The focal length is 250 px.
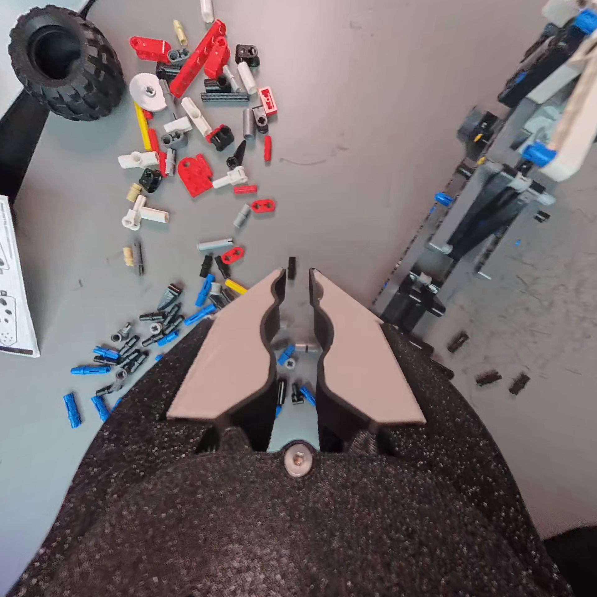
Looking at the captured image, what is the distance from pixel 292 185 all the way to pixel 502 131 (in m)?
0.118

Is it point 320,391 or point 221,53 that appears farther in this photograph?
point 221,53

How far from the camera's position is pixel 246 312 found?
0.100m

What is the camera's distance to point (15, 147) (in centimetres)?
16.8

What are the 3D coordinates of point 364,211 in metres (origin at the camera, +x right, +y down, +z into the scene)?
(0.047, -0.061, 0.176)

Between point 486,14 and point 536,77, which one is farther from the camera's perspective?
point 486,14

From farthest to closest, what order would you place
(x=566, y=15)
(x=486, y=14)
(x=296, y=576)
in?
(x=486, y=14)
(x=566, y=15)
(x=296, y=576)

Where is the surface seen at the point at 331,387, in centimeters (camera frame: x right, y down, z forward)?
(0.9, 2.5, 7.1)

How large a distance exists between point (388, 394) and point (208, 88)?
0.205 meters

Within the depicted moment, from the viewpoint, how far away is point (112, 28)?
0.540 feet

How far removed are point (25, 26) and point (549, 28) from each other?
275mm

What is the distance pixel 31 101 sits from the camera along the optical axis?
0.167 m

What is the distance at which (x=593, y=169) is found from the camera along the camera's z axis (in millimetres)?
176

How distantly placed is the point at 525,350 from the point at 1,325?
364mm

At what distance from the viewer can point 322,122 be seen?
0.172 m

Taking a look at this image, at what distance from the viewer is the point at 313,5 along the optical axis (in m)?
0.167

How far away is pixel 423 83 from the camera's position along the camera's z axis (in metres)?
0.171

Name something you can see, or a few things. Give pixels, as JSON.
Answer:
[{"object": "short black pin", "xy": [291, 267]}]
